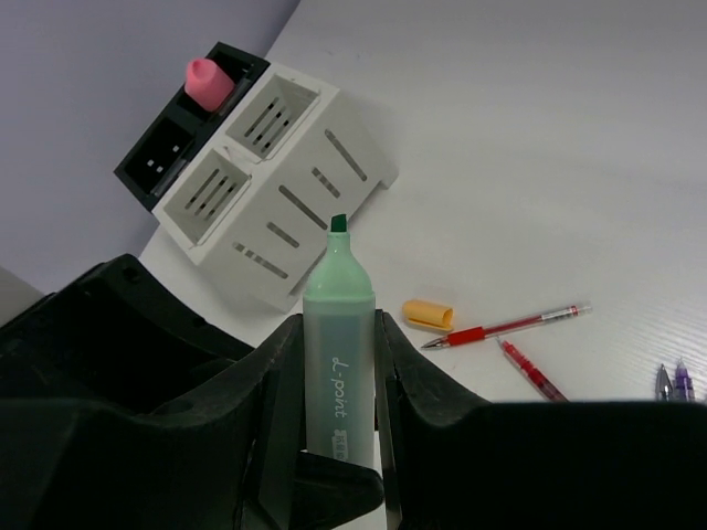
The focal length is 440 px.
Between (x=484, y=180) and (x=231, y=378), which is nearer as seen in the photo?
(x=231, y=378)

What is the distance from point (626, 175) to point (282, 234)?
29.4 cm

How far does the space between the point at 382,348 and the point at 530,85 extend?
0.411m

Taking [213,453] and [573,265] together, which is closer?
[213,453]

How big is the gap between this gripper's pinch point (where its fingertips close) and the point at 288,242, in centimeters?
26.6

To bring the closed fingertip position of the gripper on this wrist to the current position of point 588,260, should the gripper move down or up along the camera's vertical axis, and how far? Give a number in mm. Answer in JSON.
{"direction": "up", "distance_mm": 26}

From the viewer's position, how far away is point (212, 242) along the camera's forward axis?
0.354m

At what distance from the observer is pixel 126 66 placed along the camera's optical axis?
551 millimetres

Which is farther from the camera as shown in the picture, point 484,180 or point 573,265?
point 484,180

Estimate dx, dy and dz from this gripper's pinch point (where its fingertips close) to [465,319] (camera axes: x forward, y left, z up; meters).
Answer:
(0.217, -0.098, -0.024)

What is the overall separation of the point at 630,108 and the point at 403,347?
0.382 metres

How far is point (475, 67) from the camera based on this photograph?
0.471 m

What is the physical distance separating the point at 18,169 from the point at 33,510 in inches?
24.14

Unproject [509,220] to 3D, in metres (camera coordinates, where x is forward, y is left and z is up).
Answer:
(0.383, -0.136, 0.043)

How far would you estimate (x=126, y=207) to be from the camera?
60.7 cm

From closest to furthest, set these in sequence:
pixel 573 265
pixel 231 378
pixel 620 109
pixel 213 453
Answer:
pixel 213 453, pixel 231 378, pixel 573 265, pixel 620 109

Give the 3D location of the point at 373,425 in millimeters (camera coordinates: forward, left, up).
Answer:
(150, -6, -54)

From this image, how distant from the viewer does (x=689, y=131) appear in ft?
1.127

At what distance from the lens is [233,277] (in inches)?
15.10

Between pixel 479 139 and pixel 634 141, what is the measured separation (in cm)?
13.2

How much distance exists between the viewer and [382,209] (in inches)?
17.78

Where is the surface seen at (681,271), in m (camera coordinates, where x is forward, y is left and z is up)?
(0.309, -0.233, -0.002)

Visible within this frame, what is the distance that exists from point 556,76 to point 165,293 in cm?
41.8

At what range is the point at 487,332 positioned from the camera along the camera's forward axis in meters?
0.350

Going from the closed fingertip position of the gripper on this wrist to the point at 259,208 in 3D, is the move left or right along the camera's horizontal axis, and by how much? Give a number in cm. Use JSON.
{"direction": "left", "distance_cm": 7.5}

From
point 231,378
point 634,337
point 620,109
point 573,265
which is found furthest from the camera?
point 620,109

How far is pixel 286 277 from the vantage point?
1.400 feet
